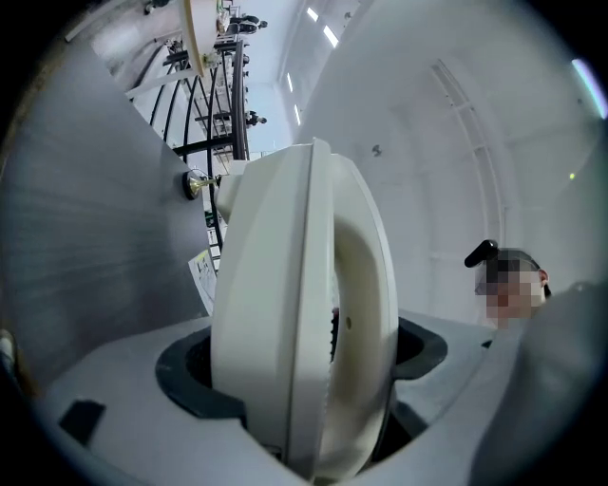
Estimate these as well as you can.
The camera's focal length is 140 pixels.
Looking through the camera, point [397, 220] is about 2.69 metres away.
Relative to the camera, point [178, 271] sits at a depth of 0.39 metres.
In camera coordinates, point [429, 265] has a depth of 2.13 metres.
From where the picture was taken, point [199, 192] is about 0.66 metres away.
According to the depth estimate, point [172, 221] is 0.40 metres from the camera.
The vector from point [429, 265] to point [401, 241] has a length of 0.77 metres.
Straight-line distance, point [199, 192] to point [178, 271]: 0.48 metres.
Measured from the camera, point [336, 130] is 2.77 metres away.
